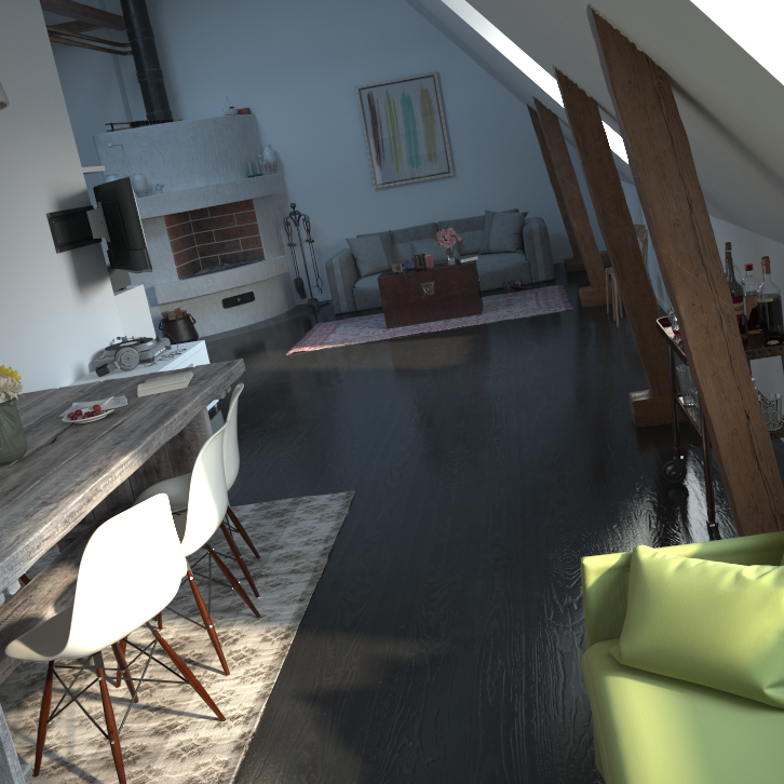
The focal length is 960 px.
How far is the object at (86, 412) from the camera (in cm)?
372.7
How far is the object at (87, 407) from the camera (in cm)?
394.0
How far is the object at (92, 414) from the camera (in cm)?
373.9
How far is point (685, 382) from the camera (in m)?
3.82
